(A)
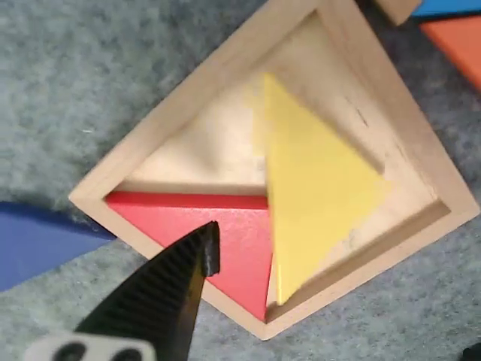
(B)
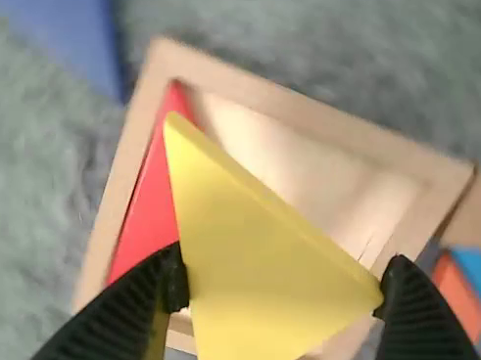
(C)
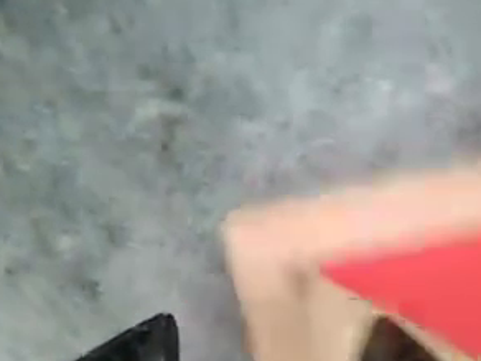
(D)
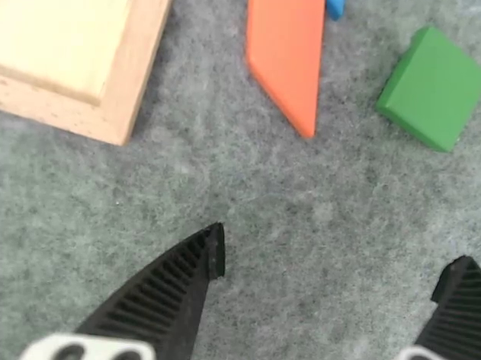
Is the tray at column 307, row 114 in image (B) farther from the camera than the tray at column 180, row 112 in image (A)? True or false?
True
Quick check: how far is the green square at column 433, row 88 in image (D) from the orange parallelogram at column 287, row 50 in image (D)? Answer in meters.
0.060
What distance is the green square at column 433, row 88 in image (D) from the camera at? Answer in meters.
0.130
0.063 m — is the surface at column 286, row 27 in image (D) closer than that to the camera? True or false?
False
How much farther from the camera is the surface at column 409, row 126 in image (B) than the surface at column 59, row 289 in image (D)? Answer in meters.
0.047
